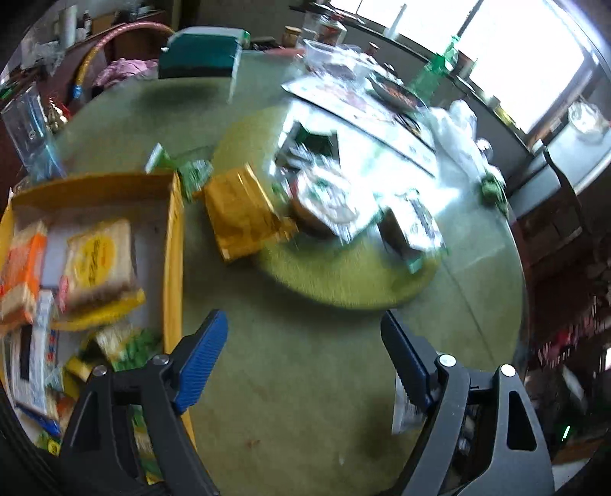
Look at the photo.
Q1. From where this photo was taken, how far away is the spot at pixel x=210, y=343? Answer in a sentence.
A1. Relative to the camera, the spot at pixel x=210, y=343 sits at a depth of 9.2 cm.

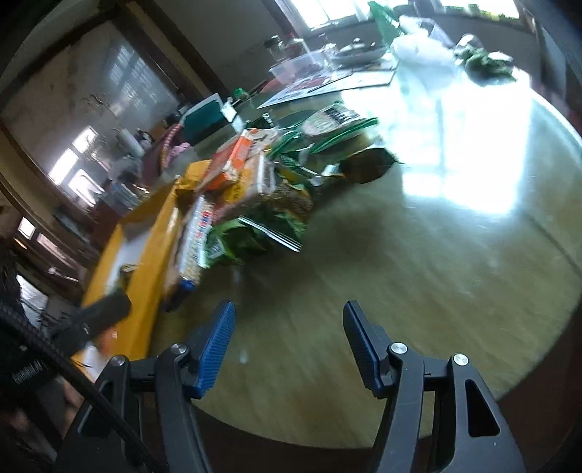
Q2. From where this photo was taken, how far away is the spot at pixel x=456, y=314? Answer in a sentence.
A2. Relative to the camera, the spot at pixel x=456, y=314 sits at a depth of 11.2 cm.

